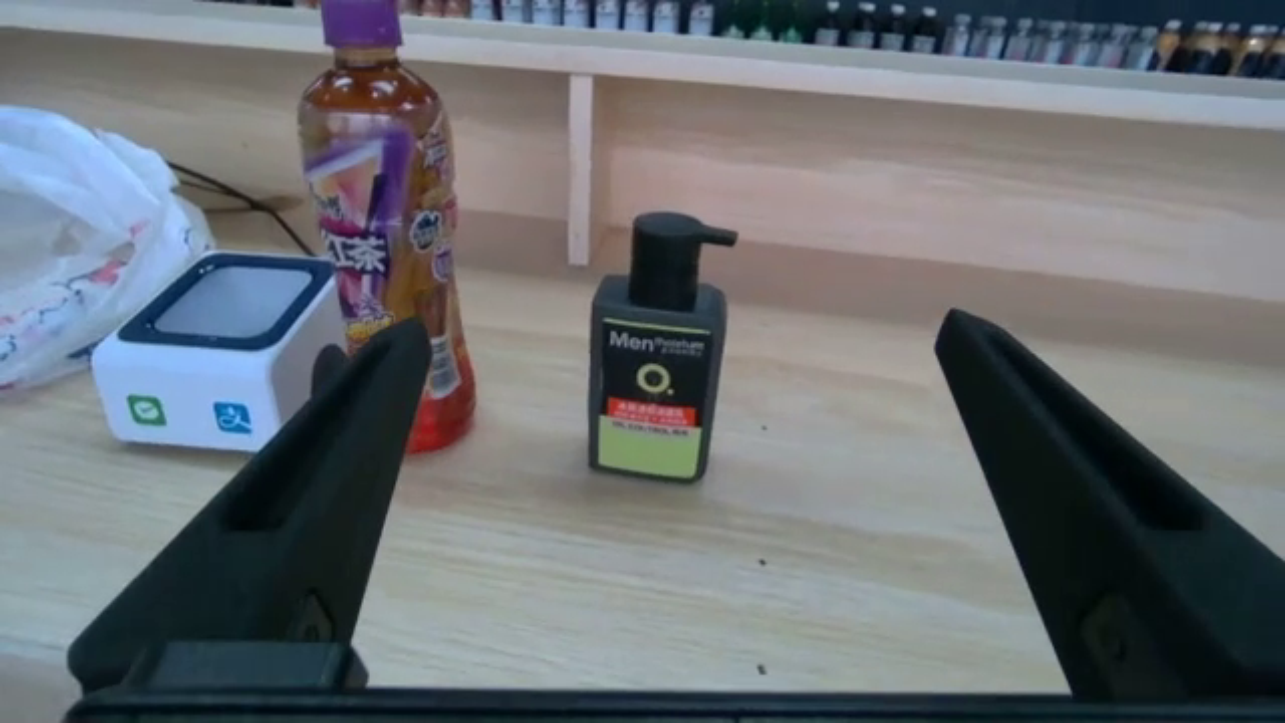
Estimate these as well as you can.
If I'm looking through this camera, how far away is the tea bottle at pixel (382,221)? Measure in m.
0.284 m.
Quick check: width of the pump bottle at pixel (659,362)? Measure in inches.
2.4 in.
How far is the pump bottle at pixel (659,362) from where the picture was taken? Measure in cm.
30.6 cm.
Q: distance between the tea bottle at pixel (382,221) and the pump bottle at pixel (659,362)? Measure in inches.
5.4 in.
